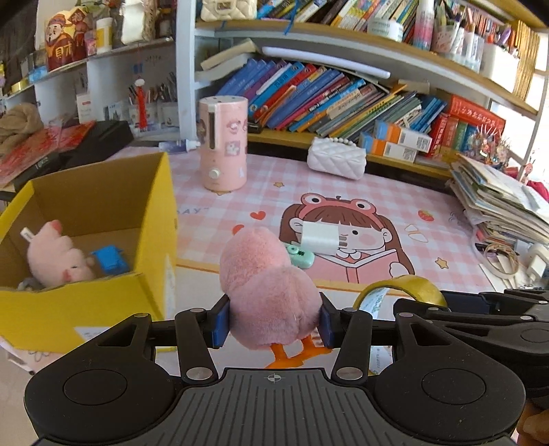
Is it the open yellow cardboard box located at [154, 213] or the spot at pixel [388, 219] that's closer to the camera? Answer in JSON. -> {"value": "open yellow cardboard box located at [154, 213]"}
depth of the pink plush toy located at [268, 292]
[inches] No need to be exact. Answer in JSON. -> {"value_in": 4}
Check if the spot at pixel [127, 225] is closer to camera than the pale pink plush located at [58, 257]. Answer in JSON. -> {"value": false}
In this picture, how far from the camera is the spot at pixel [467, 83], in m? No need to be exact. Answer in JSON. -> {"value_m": 0.45}
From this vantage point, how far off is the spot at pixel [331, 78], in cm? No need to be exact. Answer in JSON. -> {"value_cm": 52}
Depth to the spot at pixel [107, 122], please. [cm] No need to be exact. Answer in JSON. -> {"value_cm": 60}
